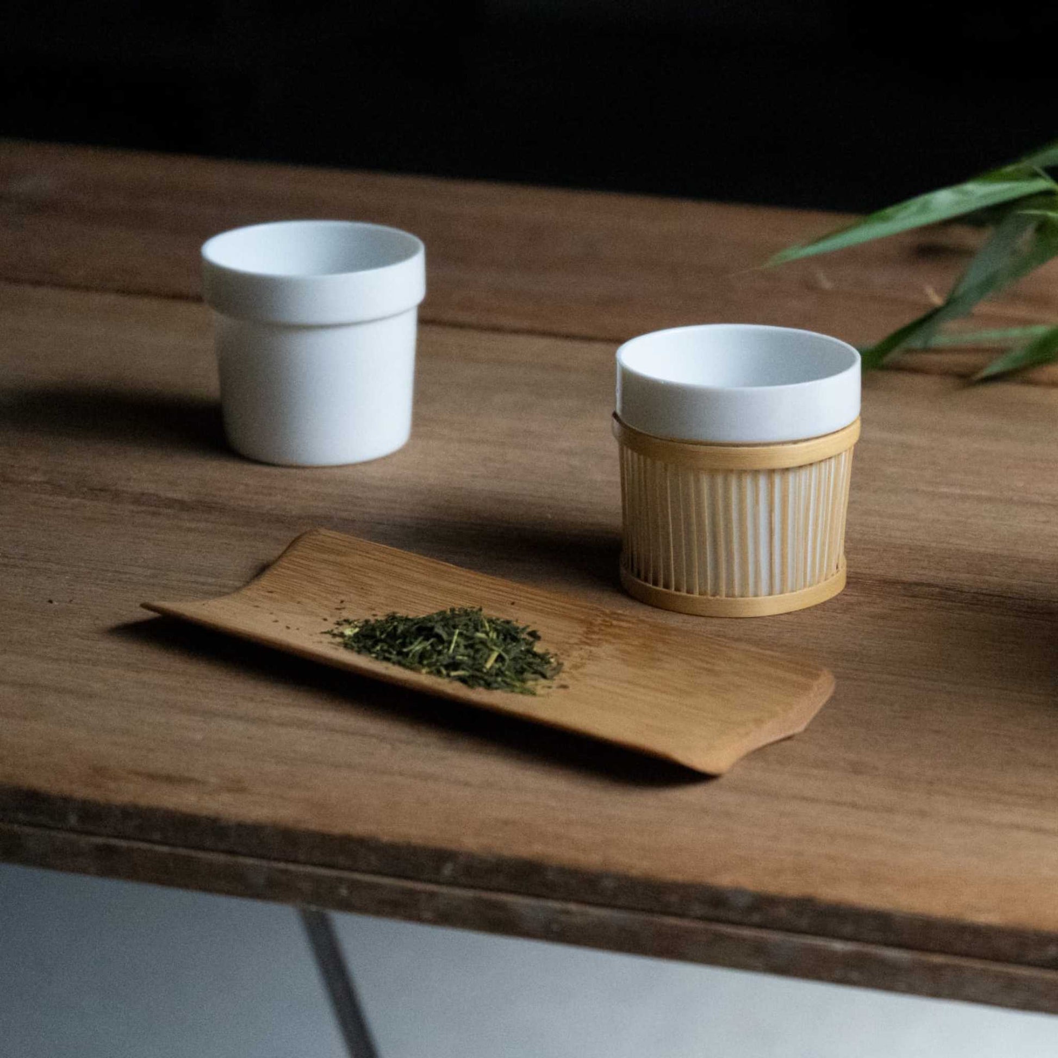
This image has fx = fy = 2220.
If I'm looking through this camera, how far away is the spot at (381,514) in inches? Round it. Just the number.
31
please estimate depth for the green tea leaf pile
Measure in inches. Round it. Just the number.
26
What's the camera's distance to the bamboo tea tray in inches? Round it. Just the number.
26
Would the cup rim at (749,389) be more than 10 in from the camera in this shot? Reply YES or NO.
YES
